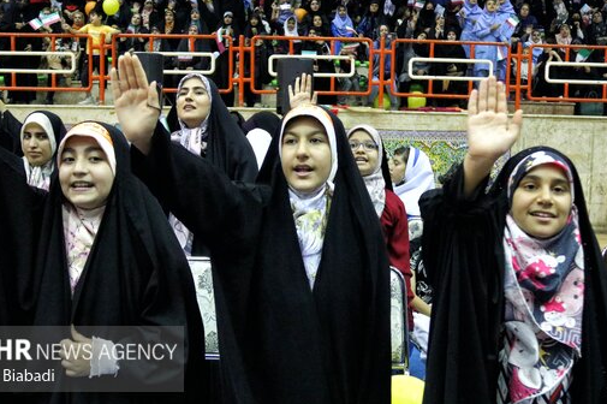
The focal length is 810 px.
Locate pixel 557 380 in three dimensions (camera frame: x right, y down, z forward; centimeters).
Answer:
(79, 56, 252)

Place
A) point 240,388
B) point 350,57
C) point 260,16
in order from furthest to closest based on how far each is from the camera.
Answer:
point 260,16
point 350,57
point 240,388

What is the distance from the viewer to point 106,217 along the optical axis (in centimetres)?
263

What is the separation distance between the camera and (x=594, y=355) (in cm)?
256

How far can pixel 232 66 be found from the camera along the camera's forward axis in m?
10.9

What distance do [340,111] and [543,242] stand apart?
825 centimetres

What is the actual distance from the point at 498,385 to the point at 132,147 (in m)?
1.38

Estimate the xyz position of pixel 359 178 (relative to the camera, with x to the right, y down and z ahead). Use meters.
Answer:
(0.19, -0.08, 2.67)

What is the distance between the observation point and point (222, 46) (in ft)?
36.7

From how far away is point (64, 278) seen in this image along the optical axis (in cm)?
257

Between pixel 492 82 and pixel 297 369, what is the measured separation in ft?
3.40

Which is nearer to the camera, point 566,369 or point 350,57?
point 566,369

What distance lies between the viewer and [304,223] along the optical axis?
8.50 ft

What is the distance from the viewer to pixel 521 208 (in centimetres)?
257

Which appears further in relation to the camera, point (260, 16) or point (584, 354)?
point (260, 16)

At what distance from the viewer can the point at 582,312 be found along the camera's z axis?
2562 mm

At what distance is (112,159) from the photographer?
8.74ft

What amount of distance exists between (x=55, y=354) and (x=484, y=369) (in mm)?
1348

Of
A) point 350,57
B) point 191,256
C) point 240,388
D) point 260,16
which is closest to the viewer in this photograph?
point 240,388

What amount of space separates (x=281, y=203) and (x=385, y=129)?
27.6ft

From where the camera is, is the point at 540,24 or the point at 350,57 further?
the point at 540,24

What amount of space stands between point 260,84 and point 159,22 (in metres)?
2.36

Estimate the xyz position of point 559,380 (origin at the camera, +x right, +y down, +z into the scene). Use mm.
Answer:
(797, 556, 2520)
